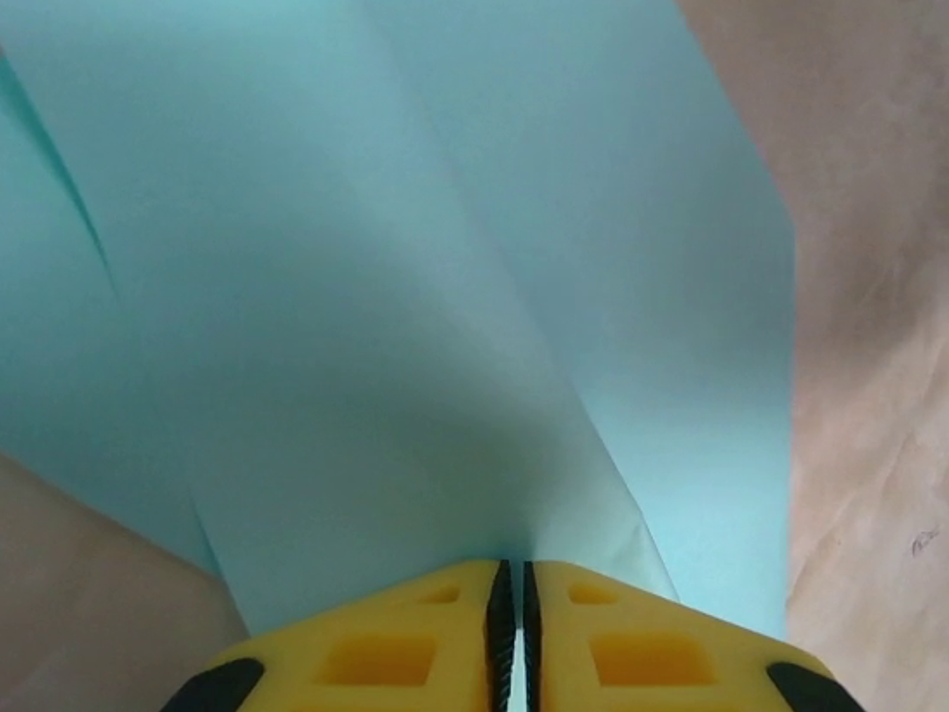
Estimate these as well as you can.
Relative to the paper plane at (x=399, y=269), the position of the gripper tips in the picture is lower.
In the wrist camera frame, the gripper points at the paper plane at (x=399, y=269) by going up.
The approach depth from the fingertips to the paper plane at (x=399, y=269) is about 0.3 inches.
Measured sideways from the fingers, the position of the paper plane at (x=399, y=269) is 0.5 inches to the left.
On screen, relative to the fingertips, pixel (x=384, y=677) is lower.
